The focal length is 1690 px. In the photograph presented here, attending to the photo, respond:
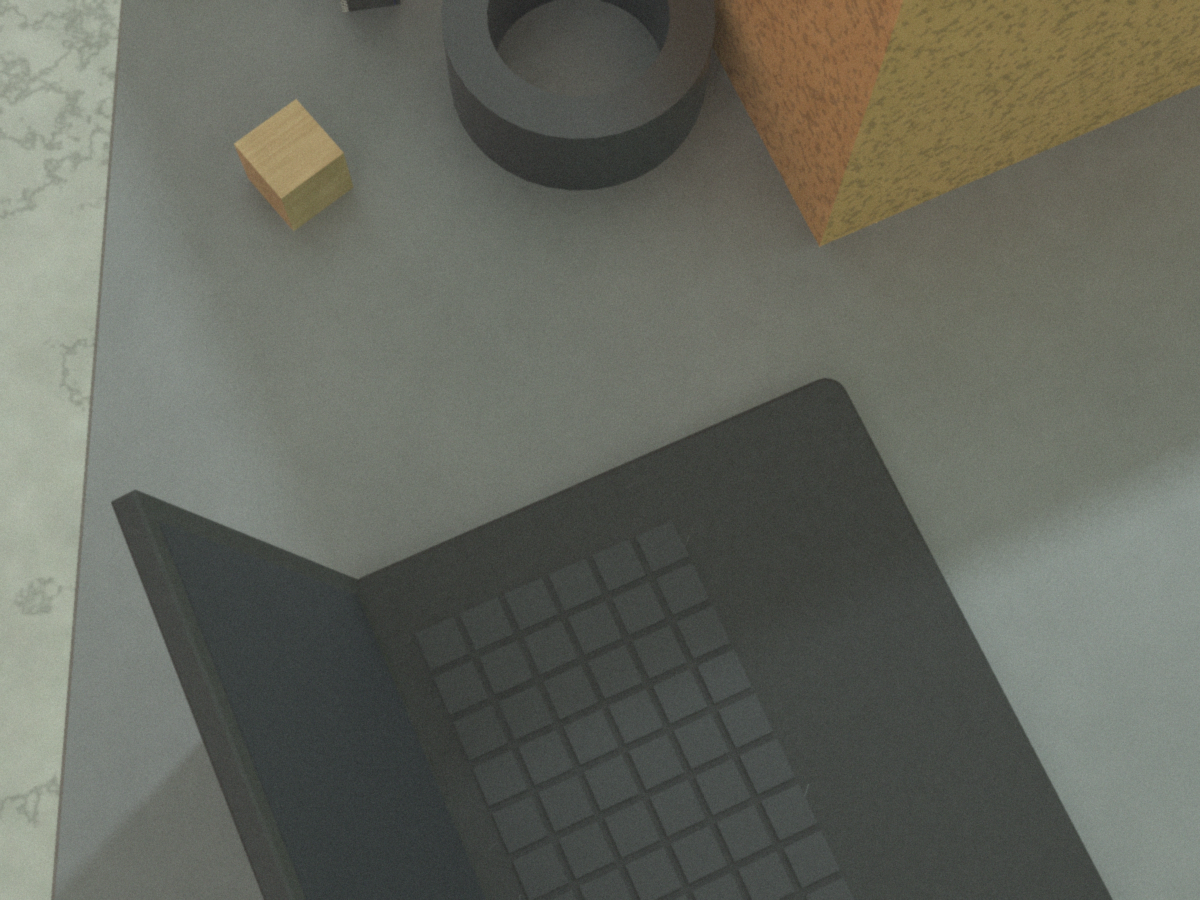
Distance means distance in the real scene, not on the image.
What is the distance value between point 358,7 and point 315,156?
93mm

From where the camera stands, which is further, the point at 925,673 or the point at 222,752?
the point at 925,673

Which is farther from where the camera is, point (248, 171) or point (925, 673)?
point (248, 171)

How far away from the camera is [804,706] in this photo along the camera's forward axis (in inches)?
25.76

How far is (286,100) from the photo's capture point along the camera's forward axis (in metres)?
0.741

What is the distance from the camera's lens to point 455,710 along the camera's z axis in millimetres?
651

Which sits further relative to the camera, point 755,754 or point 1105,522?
point 1105,522

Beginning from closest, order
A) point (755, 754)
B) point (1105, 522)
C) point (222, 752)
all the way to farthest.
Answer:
point (222, 752)
point (755, 754)
point (1105, 522)

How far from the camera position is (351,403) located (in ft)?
2.298

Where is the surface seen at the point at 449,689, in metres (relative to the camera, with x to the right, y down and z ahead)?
(-0.058, 0.093, 0.653)

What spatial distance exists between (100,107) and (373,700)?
1.194 metres

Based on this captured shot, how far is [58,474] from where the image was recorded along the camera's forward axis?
5.044 ft

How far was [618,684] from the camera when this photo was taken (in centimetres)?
65.5

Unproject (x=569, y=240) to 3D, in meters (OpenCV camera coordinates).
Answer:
(-0.013, -0.090, 0.723)

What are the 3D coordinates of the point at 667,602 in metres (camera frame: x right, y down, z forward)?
(0.027, 0.060, 0.665)

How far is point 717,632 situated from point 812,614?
0.038m

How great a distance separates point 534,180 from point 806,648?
0.763 ft

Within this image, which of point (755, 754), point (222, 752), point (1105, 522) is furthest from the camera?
point (1105, 522)

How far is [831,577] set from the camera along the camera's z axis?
0.669m

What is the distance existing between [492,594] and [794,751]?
0.132 m

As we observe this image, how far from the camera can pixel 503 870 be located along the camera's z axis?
63.5 cm

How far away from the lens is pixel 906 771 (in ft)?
2.125

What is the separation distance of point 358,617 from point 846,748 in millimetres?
194
